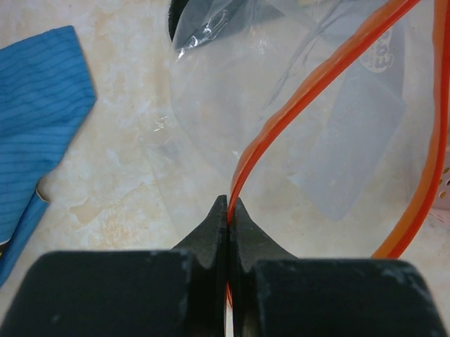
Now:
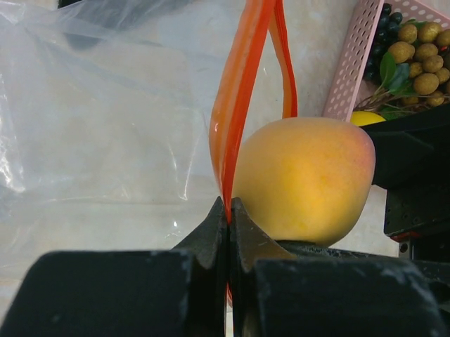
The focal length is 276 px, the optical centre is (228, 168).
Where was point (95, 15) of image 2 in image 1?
[201, 19]
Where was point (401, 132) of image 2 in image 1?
moved
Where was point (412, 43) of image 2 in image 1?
out of view
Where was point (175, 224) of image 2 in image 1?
hidden
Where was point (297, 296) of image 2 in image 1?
on the gripper
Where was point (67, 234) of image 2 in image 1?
[136, 226]
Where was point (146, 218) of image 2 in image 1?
hidden
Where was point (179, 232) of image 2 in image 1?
hidden
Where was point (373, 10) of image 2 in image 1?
out of view
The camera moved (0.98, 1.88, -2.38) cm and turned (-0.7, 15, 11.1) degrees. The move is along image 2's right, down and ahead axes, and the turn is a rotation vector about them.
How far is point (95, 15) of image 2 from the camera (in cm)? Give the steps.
Match in image 1: (201, 19)
Lens distortion: small
With the camera's turn undone = (201, 19) rotated by (0.7, -15, -11.1) degrees = (92, 19)
Disparity in y = 19 - 15 = 4 px, too small to triangulate
Depth: about 33.4 cm
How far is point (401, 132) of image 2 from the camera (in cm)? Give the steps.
Match in image 1: it moved, so can't triangulate
Depth: about 15.9 cm
